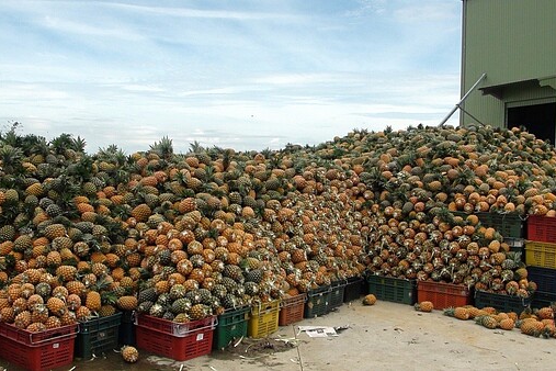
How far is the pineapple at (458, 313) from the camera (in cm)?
818.0
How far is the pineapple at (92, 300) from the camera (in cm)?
601.4
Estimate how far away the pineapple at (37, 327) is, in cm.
551.2
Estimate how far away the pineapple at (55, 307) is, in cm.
568.0
